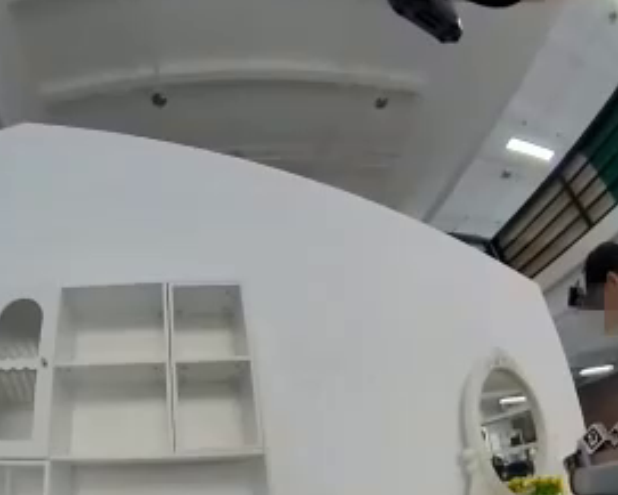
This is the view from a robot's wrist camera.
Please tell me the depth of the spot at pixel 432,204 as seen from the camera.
about 737.0 cm
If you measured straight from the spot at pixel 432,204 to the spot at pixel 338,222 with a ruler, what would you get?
about 586.5 cm
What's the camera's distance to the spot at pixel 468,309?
about 190.1 cm
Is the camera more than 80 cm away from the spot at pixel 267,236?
yep
